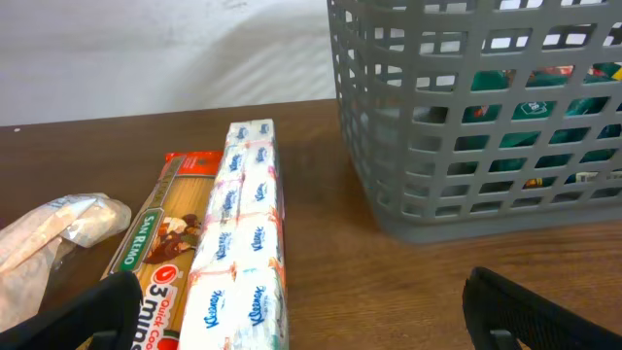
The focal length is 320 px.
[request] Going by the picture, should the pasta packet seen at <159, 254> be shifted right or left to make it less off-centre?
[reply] Right
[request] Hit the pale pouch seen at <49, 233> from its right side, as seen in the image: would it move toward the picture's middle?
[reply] No
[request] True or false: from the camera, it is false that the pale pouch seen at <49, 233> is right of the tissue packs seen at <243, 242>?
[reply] True
